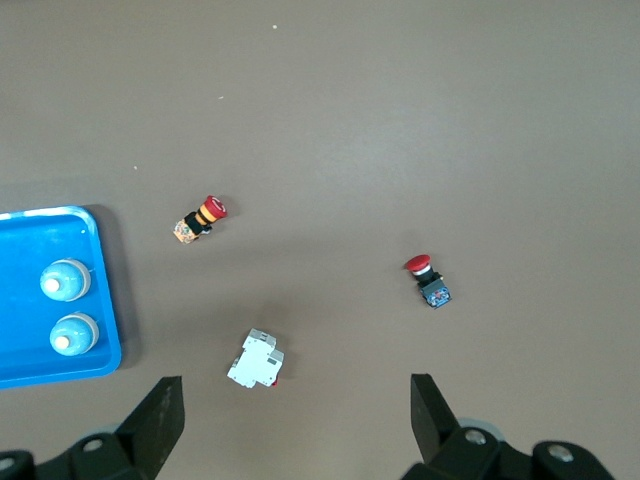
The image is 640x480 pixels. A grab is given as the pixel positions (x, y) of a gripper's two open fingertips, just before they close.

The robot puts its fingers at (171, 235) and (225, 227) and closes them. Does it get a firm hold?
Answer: Yes

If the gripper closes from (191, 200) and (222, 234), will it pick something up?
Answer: Yes

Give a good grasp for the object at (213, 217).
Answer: [[190, 206], [215, 235]]

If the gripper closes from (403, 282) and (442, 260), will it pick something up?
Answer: Yes

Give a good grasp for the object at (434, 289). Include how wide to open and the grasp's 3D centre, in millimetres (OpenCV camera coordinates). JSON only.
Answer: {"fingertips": [[410, 288], [444, 270]], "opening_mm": 59, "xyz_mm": [163, 59, 599]}

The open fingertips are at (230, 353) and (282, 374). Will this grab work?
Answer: Yes

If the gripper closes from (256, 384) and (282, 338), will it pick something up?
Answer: Yes

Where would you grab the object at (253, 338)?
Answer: [[237, 346], [285, 370]]

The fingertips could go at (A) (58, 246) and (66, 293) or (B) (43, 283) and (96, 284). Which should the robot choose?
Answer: B

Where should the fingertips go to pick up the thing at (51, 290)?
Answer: [[58, 253], [80, 303]]

